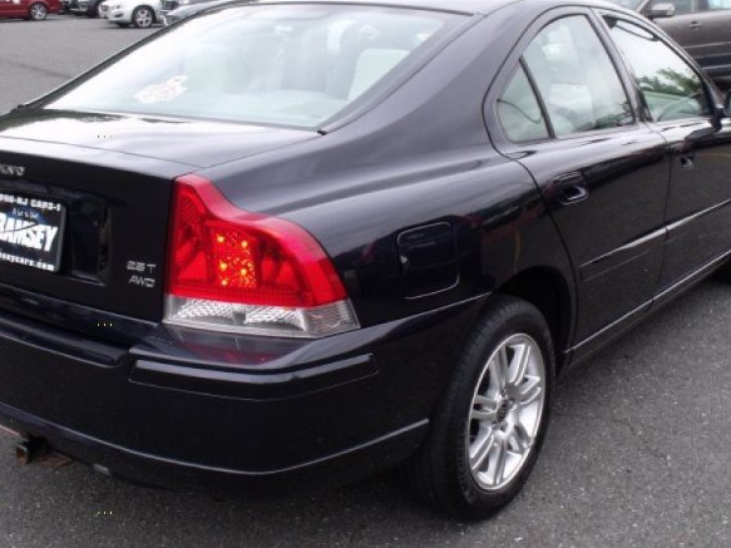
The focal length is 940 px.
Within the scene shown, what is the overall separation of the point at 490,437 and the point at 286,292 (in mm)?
1029

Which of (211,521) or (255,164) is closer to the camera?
(255,164)

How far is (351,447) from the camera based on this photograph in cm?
248

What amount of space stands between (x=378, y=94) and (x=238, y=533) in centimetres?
143

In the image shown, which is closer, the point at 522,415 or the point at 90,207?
the point at 90,207

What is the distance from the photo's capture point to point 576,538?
2950mm

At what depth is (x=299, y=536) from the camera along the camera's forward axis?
116 inches

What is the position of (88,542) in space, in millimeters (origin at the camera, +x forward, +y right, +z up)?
(2899, -853, -826)

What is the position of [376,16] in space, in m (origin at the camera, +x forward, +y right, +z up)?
(3.33, 0.04, 0.91)

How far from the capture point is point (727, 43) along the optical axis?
504 inches

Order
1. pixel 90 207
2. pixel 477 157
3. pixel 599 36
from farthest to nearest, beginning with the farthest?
pixel 599 36, pixel 477 157, pixel 90 207

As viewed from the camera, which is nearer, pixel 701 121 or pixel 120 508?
pixel 120 508

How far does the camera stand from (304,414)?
2.33 meters

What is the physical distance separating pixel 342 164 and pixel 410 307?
44 centimetres

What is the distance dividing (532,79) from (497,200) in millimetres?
652

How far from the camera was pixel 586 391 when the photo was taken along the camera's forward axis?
13.1 ft

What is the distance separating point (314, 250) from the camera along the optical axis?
2.34 metres

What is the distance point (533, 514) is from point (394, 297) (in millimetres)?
1043

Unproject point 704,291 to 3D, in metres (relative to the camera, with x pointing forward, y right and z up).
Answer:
(5.23, 1.86, -0.10)

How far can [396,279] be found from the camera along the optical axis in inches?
98.4

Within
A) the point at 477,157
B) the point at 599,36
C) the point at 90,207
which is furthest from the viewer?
the point at 599,36

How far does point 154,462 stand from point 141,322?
1.17 feet

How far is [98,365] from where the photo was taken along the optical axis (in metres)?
2.39
